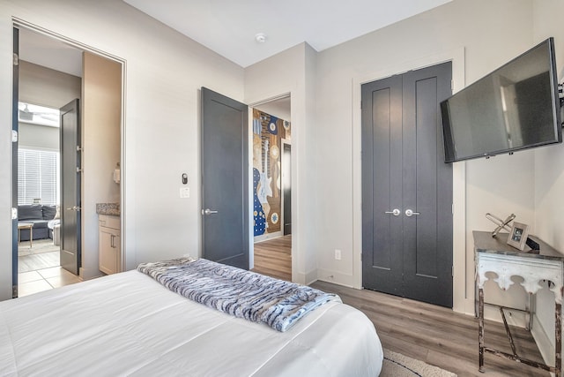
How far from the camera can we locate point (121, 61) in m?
2.44

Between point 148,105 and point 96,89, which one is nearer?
point 148,105

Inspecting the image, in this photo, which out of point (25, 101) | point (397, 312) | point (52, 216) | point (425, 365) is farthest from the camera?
point (52, 216)

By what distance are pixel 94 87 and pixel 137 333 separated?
3.46m

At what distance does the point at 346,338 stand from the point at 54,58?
456cm

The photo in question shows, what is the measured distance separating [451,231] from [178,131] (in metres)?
3.02

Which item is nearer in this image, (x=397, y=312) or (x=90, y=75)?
(x=397, y=312)

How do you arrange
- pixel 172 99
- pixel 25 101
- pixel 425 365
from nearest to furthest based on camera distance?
1. pixel 425 365
2. pixel 172 99
3. pixel 25 101

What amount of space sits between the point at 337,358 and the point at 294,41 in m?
3.22

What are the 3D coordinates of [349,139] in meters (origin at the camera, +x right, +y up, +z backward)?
(0.80, 0.59, -3.05)

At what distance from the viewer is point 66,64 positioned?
3.49m

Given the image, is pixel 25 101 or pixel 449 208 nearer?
pixel 449 208

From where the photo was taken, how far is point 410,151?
105 inches

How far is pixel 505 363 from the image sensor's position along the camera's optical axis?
5.52ft

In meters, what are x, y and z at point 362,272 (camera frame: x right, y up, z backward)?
(0.94, -0.97, -2.98)

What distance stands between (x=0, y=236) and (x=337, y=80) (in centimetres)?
341

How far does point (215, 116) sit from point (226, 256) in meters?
1.79

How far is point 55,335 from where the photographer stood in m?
0.99

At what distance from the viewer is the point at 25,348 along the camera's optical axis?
905 millimetres

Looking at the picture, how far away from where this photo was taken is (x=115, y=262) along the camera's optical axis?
294cm

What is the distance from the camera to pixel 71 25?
2.12 m

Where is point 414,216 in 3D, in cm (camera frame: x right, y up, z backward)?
(136, -29, -263)

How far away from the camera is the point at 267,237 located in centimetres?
583
